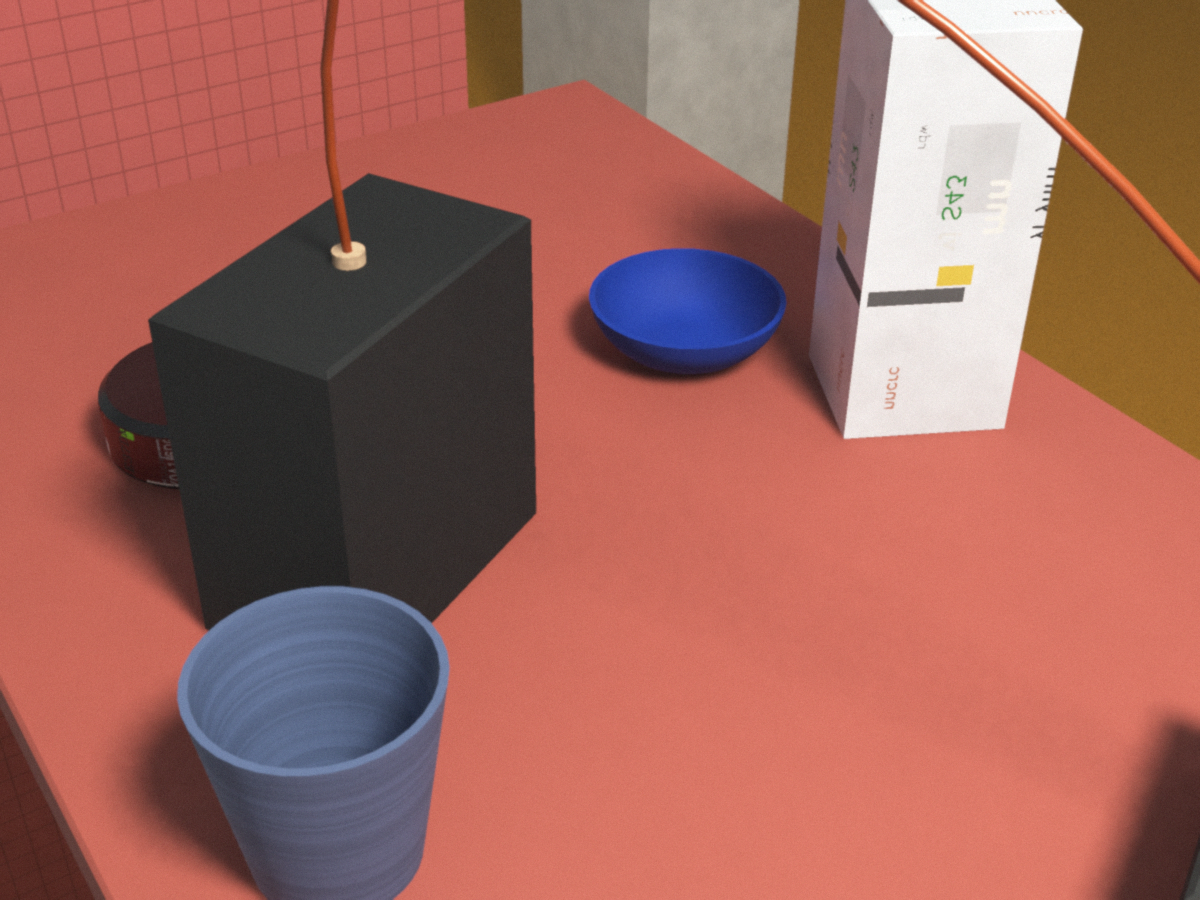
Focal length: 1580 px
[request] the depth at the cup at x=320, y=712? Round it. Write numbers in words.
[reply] Fifty-five centimetres.
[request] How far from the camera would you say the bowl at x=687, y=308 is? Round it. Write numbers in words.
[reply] Eighty-two centimetres.
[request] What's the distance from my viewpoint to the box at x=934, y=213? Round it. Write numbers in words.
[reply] Sixty-seven centimetres.
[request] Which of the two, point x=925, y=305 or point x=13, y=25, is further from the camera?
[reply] Point x=13, y=25.
